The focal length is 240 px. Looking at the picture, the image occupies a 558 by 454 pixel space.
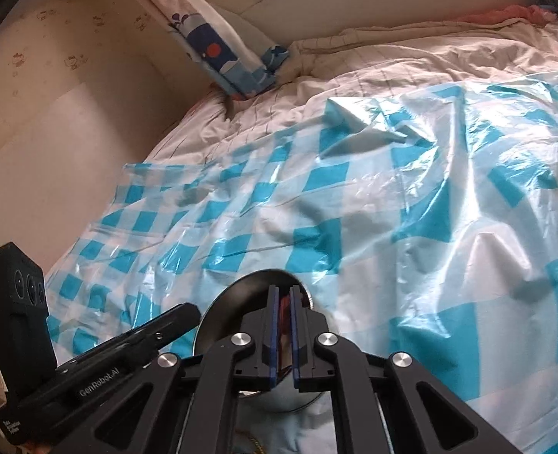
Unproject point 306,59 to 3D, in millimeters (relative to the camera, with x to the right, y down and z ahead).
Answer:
(99, -626, 720)

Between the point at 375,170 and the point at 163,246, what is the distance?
34.6cm

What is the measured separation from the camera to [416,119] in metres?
0.261

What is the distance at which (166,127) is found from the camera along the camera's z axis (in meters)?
1.003

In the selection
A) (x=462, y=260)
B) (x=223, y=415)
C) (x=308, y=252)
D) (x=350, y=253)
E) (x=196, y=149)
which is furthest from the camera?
(x=196, y=149)

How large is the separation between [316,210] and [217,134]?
0.554 meters

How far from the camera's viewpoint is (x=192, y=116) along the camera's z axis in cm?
72.7

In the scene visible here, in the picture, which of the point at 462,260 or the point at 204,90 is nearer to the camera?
the point at 462,260

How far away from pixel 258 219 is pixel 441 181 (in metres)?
0.212

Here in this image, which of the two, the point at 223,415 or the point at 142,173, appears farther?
the point at 142,173

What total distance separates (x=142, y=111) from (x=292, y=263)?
110.8 centimetres

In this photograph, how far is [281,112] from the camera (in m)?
0.568

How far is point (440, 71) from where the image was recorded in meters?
0.323

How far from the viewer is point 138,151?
2.865ft

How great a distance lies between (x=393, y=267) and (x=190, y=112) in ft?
2.810

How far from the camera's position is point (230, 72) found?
709 mm

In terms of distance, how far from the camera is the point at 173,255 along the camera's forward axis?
1.130 ft

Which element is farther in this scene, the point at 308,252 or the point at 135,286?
the point at 135,286

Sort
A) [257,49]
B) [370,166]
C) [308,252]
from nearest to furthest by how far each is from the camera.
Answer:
[308,252] → [370,166] → [257,49]

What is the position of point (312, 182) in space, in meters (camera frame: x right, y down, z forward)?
(0.042, -0.057, 0.298)

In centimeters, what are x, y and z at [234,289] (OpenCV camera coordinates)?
(-3.6, 5.0, 18.3)

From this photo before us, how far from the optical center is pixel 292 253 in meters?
0.238

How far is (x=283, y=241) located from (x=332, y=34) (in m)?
0.855
